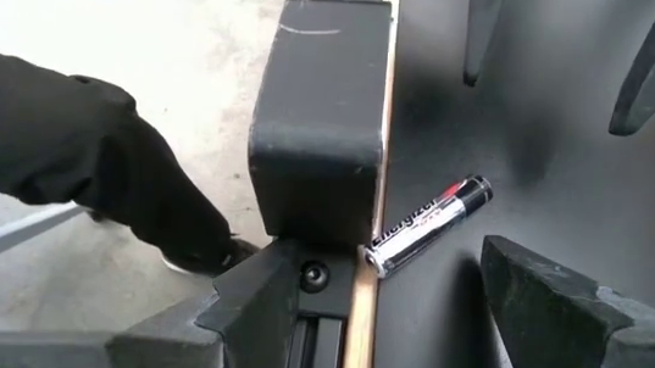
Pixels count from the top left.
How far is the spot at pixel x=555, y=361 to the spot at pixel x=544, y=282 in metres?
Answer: 0.015 metres.
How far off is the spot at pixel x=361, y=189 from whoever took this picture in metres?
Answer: 0.076 metres.
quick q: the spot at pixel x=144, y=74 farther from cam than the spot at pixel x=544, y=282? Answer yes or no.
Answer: Yes.
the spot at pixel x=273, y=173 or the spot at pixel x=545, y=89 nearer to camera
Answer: The spot at pixel x=273, y=173.
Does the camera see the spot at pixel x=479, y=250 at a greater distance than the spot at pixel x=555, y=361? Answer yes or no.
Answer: Yes.
